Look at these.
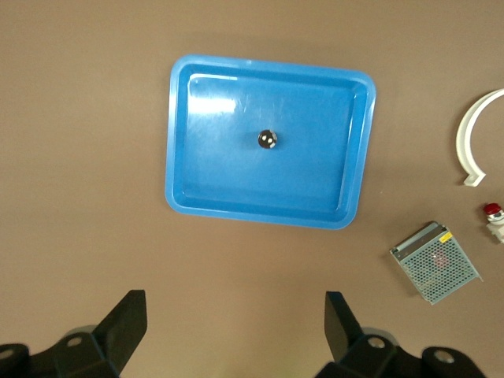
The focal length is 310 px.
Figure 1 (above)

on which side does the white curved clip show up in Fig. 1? right
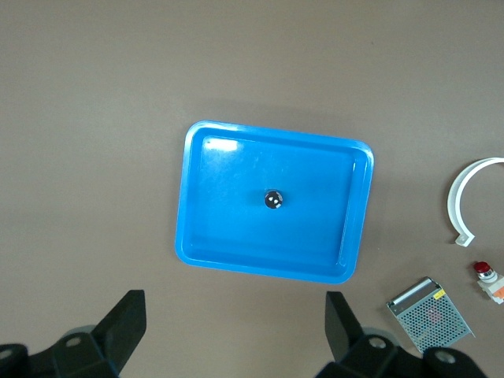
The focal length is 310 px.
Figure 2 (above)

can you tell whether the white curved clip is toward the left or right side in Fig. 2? right
